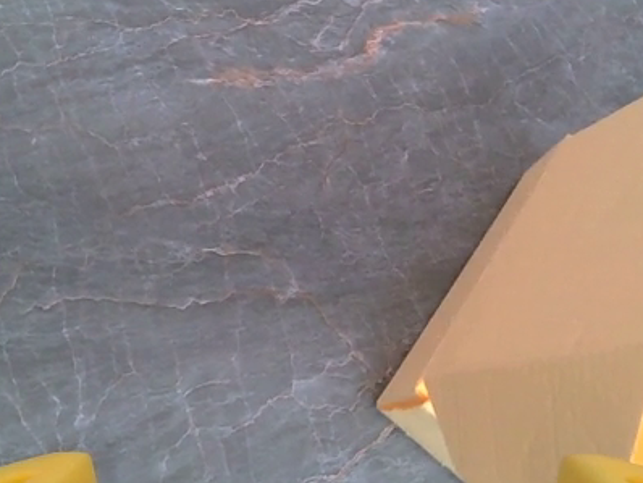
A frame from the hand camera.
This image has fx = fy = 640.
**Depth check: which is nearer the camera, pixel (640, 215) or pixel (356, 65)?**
pixel (640, 215)

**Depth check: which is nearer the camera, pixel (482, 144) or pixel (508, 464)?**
pixel (508, 464)

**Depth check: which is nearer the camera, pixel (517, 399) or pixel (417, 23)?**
pixel (517, 399)

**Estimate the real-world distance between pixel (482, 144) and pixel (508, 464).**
approximately 19.0 centimetres

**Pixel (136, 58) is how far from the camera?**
approximately 27.6 centimetres

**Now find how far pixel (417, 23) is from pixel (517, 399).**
approximately 23.0 centimetres

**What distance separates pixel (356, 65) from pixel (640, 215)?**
approximately 17.6 centimetres

